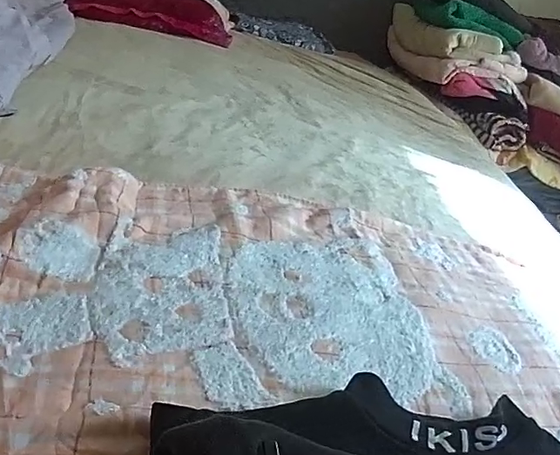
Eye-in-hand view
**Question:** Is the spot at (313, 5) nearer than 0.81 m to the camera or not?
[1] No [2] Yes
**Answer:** [1]

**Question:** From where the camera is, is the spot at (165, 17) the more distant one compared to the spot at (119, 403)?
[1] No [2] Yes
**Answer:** [2]

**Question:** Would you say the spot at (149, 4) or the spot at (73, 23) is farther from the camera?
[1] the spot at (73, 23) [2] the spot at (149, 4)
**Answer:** [2]

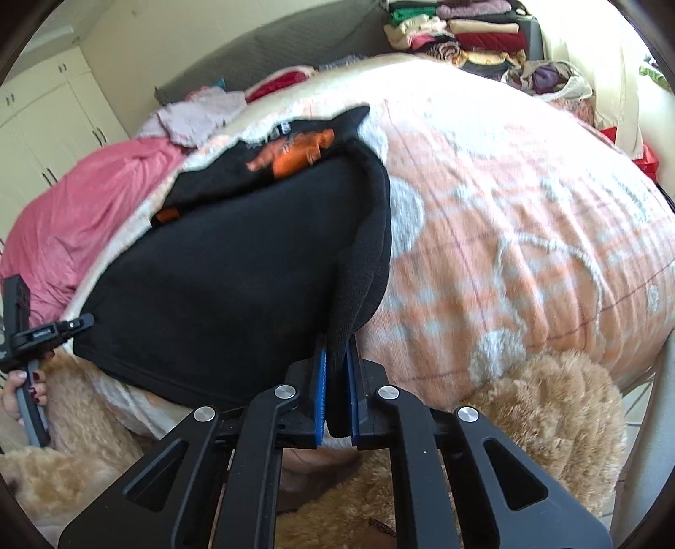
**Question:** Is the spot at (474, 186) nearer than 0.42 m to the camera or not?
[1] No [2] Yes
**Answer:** [2]

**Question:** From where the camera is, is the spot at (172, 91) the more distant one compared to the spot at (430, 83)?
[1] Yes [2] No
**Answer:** [1]

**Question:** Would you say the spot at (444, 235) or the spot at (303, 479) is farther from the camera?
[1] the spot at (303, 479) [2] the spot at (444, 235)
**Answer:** [1]

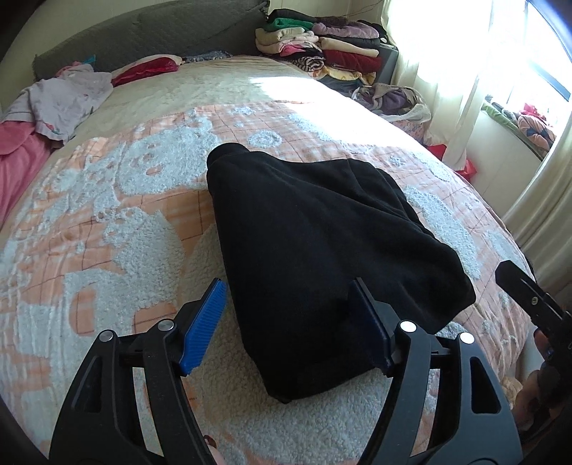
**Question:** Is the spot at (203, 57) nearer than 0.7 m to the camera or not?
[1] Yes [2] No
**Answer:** [2]

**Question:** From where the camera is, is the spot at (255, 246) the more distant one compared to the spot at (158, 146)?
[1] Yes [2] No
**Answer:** [2]

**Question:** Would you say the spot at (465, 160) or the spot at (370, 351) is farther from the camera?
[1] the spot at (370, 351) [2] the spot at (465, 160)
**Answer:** [2]

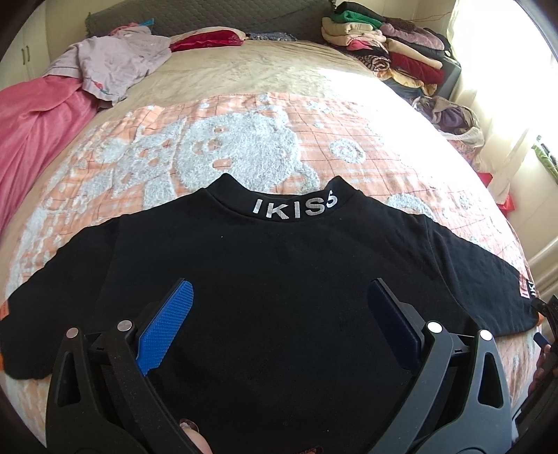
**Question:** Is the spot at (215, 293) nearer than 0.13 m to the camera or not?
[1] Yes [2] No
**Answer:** [2]

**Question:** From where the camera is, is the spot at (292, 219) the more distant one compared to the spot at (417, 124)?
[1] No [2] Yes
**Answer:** [1]

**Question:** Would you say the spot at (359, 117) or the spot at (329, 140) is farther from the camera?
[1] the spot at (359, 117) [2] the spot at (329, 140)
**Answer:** [1]

